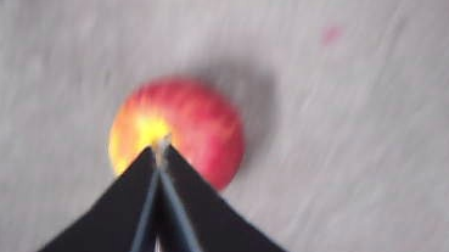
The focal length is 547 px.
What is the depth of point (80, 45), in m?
0.420
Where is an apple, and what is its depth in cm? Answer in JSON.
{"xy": [183, 127], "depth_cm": 28.7}
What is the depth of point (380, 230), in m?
0.287
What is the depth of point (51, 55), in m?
0.432
